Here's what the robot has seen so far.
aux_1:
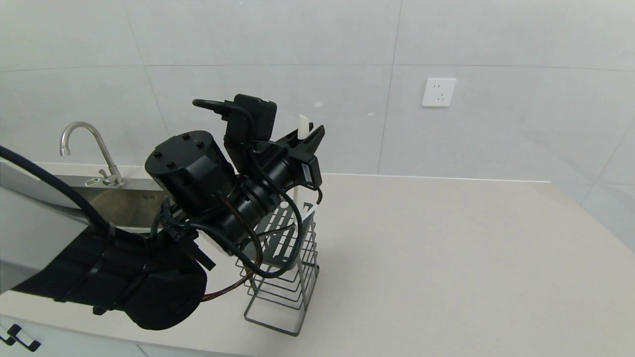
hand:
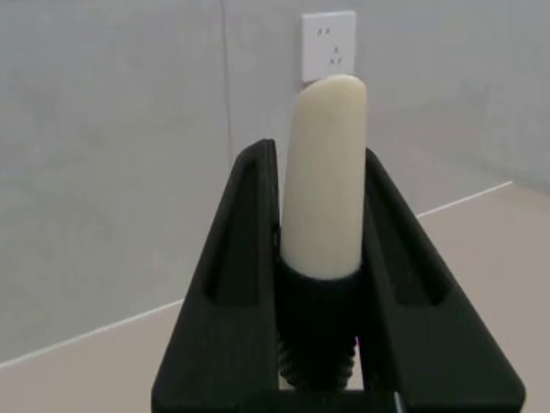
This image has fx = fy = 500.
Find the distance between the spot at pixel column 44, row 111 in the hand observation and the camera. about 404 mm
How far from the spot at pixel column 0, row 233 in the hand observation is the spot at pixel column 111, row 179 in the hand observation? about 105 mm
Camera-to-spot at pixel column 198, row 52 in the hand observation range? about 447 mm
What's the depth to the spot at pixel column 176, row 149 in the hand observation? about 478 mm
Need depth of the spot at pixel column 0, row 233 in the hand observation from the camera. about 432 mm
